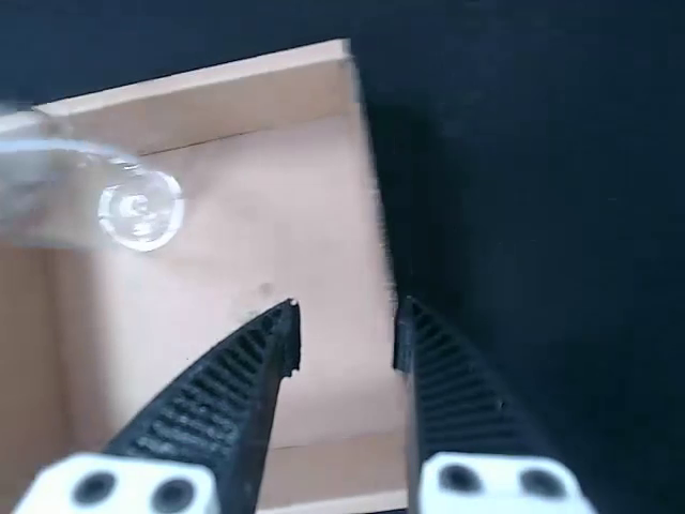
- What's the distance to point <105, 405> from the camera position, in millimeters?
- Approximately 233 mm
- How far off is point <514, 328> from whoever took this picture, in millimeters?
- Approximately 208 mm
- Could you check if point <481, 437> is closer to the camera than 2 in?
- No
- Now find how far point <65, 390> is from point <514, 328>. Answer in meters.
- Approximately 0.211 m
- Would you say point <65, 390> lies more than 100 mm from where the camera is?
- Yes
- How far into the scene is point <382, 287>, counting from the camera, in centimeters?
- Approximately 21.7 cm
